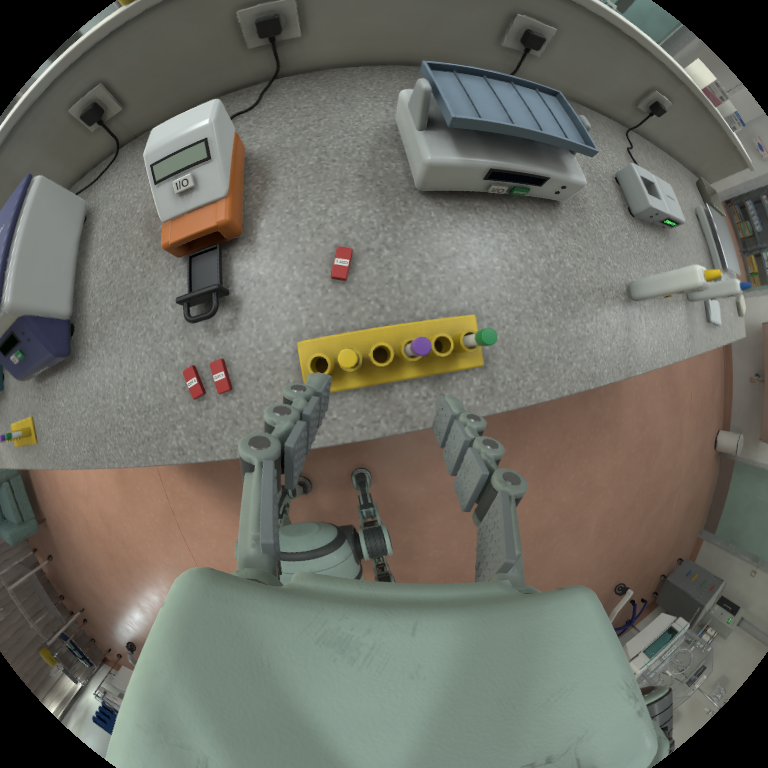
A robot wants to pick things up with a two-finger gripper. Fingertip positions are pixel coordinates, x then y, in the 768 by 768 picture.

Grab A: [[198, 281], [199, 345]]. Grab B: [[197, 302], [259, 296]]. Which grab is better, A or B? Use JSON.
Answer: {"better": "A", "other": "finger_hits_object"}

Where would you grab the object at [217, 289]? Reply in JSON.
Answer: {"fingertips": [[181, 315], [242, 299]]}

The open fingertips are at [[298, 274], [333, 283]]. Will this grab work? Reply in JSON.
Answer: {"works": false, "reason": "slips"}

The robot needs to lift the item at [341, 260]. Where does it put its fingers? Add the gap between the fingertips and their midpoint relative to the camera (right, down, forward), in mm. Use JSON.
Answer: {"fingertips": [[324, 262], [360, 268]], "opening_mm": 41, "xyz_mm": [-46, -131, 290]}

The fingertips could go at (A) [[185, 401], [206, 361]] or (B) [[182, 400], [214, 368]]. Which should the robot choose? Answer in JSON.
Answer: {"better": "A", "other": "blocked"}

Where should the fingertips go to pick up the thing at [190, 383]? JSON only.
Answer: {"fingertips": [[184, 389], [207, 374]]}

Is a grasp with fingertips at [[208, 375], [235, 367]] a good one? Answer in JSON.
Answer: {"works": true}

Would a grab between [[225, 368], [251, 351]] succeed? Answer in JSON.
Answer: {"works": false, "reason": "finger_hits_object"}

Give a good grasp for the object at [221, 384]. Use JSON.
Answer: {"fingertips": [[209, 381], [236, 370]]}

